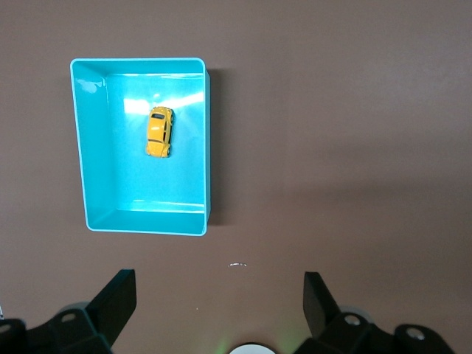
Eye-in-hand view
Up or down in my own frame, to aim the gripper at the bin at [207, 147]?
up
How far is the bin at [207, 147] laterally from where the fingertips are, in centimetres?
left 5.0
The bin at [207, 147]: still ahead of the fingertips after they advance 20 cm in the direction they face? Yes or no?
Yes.
